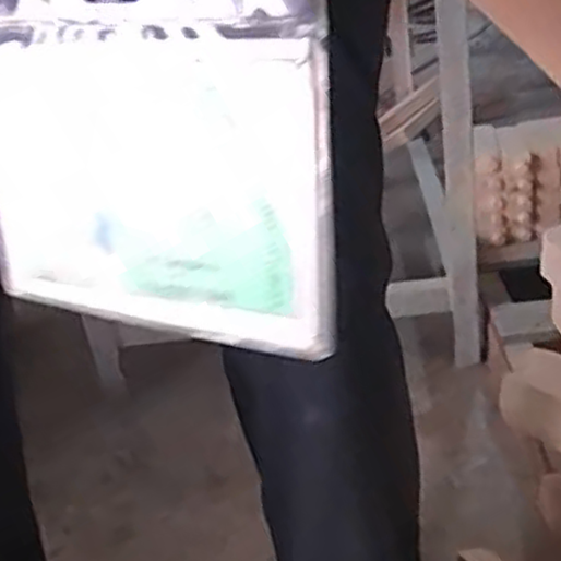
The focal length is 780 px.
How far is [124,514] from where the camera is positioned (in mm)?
1033

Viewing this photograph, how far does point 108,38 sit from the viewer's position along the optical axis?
0.586ft

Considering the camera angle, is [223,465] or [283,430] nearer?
[283,430]

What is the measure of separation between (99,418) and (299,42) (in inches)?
44.90

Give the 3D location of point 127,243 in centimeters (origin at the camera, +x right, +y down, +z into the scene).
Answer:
(-3.7, -0.9, 19.4)

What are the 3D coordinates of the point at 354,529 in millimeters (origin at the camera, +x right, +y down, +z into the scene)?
(51, 174, 538)

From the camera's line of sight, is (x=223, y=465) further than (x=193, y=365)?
No

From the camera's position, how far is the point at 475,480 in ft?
3.318

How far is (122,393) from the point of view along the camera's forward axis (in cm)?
125.4

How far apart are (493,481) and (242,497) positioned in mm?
331

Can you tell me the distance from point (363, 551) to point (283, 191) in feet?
1.420

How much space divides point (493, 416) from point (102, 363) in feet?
2.038

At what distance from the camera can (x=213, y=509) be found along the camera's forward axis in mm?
1020

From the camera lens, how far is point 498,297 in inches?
49.06

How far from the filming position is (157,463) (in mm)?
1129

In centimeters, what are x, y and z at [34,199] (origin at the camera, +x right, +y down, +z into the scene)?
(-6.3, -2.1, 20.5)

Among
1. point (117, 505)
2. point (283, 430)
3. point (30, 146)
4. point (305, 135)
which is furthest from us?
point (117, 505)

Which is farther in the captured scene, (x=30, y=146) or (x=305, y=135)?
(x=30, y=146)

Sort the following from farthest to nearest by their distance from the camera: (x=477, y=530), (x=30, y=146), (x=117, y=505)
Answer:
1. (x=117, y=505)
2. (x=477, y=530)
3. (x=30, y=146)

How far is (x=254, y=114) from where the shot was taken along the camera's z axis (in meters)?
0.166

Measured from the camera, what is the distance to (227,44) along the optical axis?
0.537 ft

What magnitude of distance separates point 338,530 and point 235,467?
21.23 inches

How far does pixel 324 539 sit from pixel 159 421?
2.189 feet
